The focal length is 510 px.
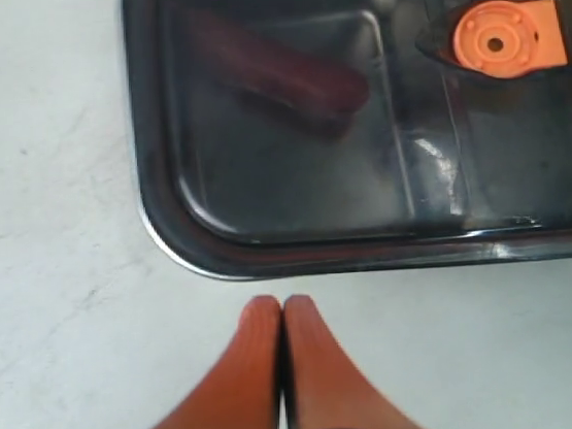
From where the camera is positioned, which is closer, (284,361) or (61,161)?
(284,361)

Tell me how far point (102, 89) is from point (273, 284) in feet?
0.44

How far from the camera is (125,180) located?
254 mm

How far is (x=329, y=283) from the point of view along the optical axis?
0.25m

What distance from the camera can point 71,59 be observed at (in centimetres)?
26.5

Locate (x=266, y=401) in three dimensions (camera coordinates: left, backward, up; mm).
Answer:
(3, -76, -27)

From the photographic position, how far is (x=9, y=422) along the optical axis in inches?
9.26

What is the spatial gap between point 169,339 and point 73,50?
0.16 m

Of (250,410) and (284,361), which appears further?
(284,361)

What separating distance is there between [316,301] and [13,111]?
0.18 metres

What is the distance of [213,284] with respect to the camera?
0.25m

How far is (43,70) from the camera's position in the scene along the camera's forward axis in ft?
0.86

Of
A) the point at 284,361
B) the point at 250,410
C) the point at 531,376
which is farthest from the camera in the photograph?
the point at 531,376

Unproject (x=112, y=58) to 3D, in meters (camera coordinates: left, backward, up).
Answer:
(0.091, -0.265, 0.082)

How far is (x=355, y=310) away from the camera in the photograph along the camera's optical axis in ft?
0.81

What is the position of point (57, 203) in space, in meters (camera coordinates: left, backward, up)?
(0.114, -0.252, 0.005)

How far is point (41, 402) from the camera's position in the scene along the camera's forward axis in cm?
23.7

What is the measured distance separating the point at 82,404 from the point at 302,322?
0.587 feet

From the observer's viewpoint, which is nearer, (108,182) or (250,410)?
(250,410)

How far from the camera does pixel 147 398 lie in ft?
0.78

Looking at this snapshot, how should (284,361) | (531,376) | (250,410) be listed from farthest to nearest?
(531,376)
(284,361)
(250,410)

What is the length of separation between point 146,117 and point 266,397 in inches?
5.63
